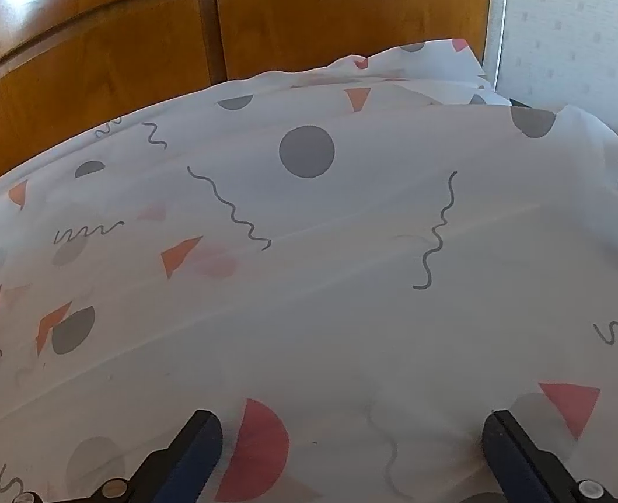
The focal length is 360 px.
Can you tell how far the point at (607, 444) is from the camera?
8.1 centimetres
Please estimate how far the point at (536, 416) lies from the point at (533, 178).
14.0 centimetres
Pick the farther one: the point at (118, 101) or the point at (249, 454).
The point at (118, 101)
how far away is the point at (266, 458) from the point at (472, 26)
57.2 centimetres
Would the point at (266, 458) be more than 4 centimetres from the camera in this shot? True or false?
True
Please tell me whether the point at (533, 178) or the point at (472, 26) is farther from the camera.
The point at (472, 26)
